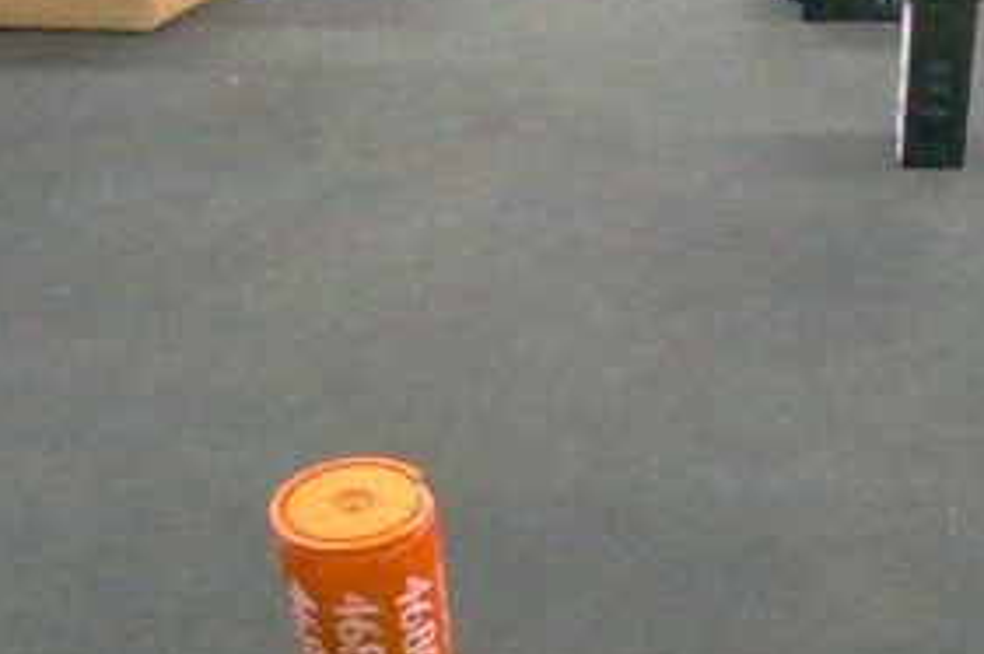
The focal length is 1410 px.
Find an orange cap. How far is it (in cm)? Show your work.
Location: (365, 606)
Edges: (296, 624), (447, 595)
Size in the image = √((447 - 296)² + (624 - 595)²) = 154 px
Real size ≈ 4.2 cm
Depth = focal length · real size / size in the image = 1410 · 4.2 / 154 = 38.5 cm
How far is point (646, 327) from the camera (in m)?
0.69
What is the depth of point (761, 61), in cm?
114.0
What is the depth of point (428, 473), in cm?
56.7
